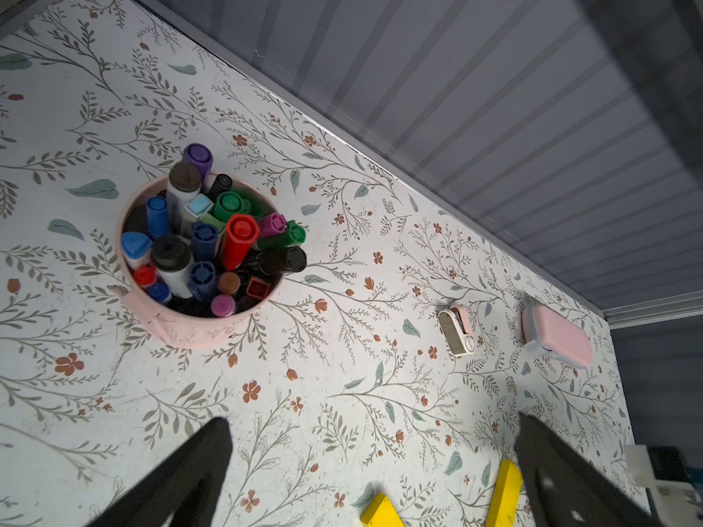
Relative to the spot at pixel column 232, row 325, the spot at pixel column 538, row 284 is further back by 324mm.
Of the spot at pixel column 457, row 191 and the spot at pixel column 194, row 452, the one with the larger depth is the spot at pixel column 457, row 191.
Going straight from the spot at pixel column 232, row 325 to the spot at pixel column 402, row 195 covers 310mm.
The camera sees the spot at pixel column 161, row 111 at a depth of 319mm.
In camera coordinates, the spot at pixel column 202, row 243 has a depth of 155mm.
The distance between the lens and the spot at pixel column 402, row 195 is 467mm.
Measured in 3D, the distance from the spot at pixel column 538, row 284 to the spot at pixel column 202, row 243 is 652mm.
The segment joining the spot at pixel column 457, row 191 and the spot at pixel column 194, row 452 has a length of 545mm.
